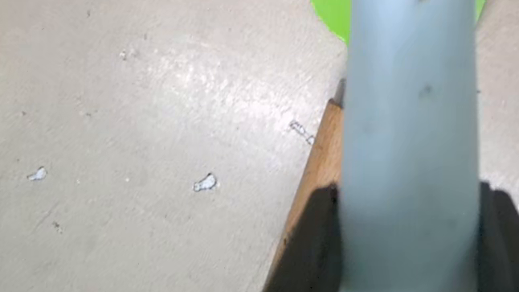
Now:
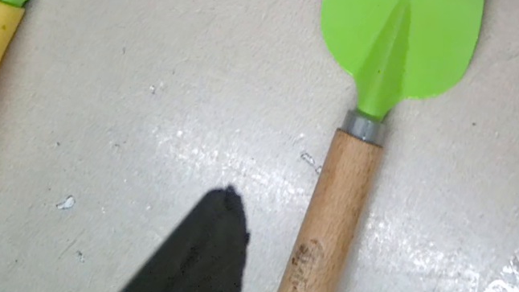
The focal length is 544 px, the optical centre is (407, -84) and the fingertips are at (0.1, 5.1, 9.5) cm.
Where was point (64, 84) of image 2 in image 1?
[25, 49]
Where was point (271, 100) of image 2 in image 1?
[255, 66]
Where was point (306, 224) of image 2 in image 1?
[299, 197]
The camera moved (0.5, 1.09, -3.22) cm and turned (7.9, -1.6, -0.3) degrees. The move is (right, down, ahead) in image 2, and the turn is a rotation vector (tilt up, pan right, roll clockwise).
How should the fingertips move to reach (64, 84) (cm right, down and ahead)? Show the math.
Same point in image 1: (25, 49)
Lens distortion: small, but non-square pixels can throw off triangulation
Estimated depth ~ 27.6 cm
Right of the camera ~ -17.4 cm
Down from the camera ~ 7.9 cm
Offset = (right, down, depth) - fingertips = (-17.4, 7.9, 27.6) - (0.1, 5.1, 9.5) = (-17.5, 2.8, 18.1) cm
Would closing now pinch that exact spot? no
